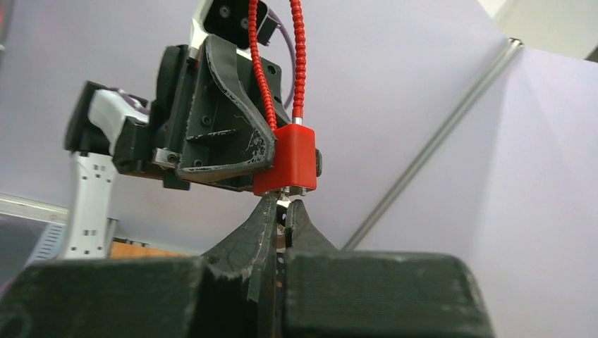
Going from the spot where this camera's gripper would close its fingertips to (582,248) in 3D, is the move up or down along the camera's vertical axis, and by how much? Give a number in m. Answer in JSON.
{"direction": "down", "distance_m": 0.143}

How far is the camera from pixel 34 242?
61.3 cm

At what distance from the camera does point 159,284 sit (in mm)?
33

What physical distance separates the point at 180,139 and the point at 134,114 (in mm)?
221

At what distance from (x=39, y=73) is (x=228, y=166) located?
63.5cm

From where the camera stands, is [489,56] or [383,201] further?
[383,201]

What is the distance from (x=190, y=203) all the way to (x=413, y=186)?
0.678m

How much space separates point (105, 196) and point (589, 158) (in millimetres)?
945

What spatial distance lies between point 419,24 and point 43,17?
30.82 inches

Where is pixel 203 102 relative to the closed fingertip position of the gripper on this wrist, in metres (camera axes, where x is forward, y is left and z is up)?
(0.049, 0.055, 0.060)

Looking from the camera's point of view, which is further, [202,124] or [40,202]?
[40,202]

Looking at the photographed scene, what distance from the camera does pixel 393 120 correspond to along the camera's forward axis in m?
0.867

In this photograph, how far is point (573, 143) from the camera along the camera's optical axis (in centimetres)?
66.3

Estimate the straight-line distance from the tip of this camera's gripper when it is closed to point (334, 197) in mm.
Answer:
817

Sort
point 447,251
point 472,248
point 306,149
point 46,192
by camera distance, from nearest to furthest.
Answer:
point 306,149, point 46,192, point 472,248, point 447,251

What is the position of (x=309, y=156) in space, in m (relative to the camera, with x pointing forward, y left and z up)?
(0.144, -0.006, 0.005)

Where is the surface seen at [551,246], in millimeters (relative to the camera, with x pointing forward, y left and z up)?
(636, -544, -168)

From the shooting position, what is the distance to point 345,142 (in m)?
0.858

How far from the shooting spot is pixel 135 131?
0.967 feet

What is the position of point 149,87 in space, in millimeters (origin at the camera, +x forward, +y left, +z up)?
(637, 311, 169)

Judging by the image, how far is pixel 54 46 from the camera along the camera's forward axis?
553 millimetres

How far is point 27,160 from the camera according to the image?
2.096ft

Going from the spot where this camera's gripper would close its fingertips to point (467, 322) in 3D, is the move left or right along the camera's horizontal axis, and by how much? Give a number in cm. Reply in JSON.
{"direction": "right", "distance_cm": 2.3}

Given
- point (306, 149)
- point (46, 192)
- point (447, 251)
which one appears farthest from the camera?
point (447, 251)

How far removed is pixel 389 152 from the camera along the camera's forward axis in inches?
36.42

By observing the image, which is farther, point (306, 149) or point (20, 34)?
point (20, 34)

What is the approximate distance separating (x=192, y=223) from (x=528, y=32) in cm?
136.6
